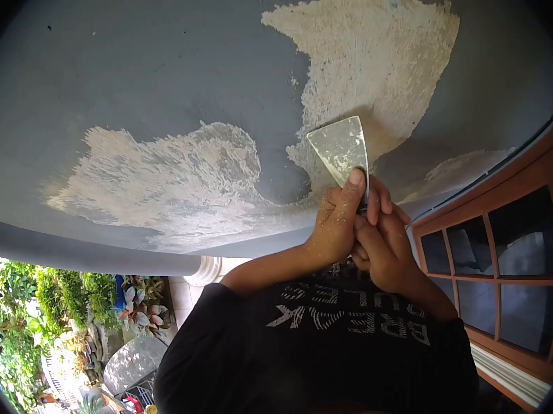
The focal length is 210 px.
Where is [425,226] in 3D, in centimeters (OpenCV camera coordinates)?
(94.0, 11.8, 109.2)

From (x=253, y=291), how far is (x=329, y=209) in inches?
7.05

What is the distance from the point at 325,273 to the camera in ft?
1.461

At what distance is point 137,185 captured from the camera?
9.15 inches

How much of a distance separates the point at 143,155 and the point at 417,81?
28.1cm

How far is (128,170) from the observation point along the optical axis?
19.6 cm

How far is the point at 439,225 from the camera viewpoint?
92.9cm

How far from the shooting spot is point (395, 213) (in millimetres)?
204

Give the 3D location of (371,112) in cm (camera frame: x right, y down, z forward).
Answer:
(9.8, -9.9, 18.9)

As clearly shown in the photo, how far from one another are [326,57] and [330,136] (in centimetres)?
8.5

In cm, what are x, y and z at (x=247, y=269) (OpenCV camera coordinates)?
(-4.7, 10.2, 33.3)

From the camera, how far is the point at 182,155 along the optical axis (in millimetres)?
205

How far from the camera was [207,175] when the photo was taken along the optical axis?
259mm

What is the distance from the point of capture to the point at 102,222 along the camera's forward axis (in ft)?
0.990

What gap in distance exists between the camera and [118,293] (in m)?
1.422

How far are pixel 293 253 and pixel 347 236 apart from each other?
8.4 centimetres
